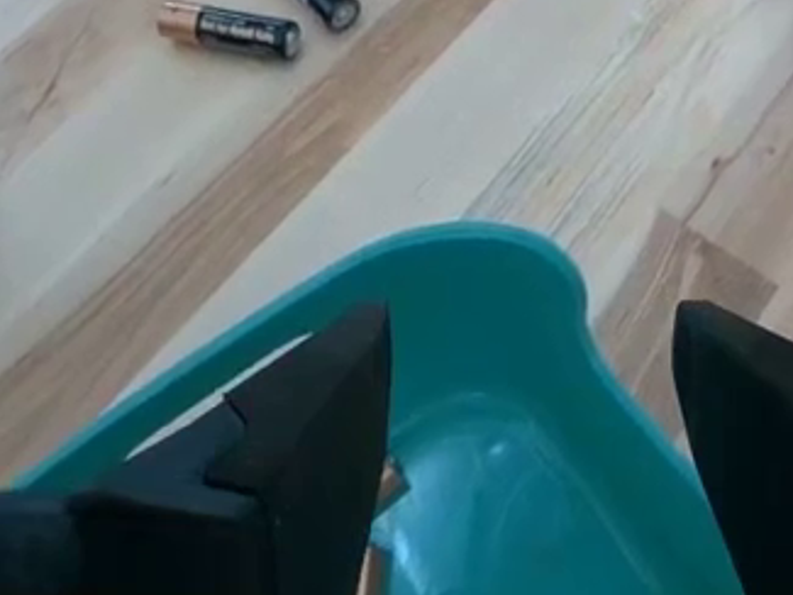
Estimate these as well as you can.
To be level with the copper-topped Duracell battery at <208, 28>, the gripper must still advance 7 inches.
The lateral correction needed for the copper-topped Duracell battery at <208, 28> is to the left.
